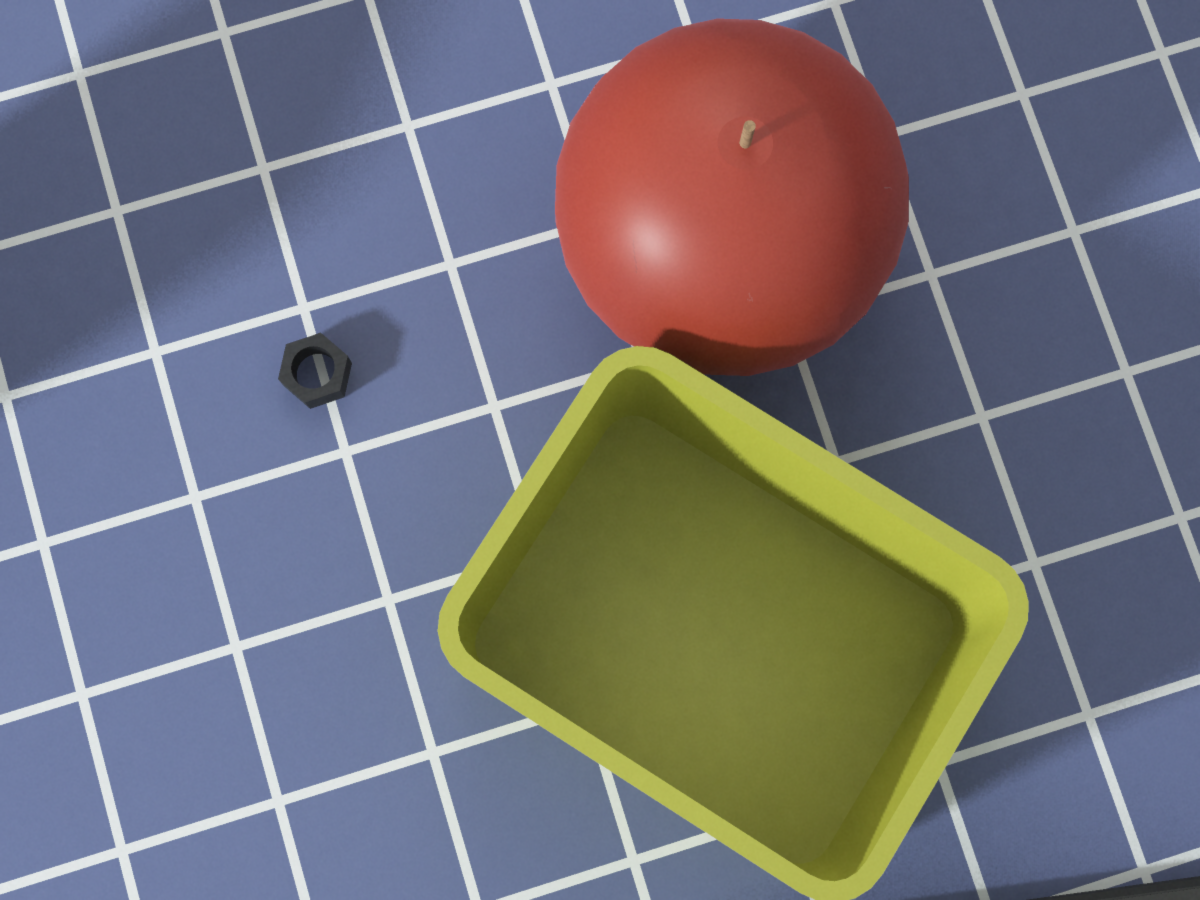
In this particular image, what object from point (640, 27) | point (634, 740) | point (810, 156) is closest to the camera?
point (810, 156)

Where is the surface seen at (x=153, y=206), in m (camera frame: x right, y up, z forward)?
(-0.117, 0.064, 0.446)

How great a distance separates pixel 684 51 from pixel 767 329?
0.065 m

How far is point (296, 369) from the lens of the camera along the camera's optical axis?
0.437m

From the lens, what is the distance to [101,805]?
16.50 inches

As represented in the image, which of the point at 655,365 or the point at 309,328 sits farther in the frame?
the point at 309,328

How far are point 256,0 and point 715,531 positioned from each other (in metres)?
0.188

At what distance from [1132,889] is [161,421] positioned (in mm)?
268

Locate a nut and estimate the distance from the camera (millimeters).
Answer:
[302, 352], 433 millimeters

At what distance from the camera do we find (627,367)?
1.239 ft

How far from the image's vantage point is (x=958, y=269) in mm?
445

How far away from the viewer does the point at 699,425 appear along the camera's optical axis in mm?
406

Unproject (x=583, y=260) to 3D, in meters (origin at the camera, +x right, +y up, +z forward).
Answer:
(-0.004, 0.044, 0.391)

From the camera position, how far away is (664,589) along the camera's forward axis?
42.6cm

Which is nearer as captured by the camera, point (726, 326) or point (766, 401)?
point (726, 326)

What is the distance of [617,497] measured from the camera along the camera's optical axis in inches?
16.95

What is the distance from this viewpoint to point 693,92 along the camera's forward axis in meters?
0.373

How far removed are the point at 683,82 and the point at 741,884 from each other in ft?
0.633
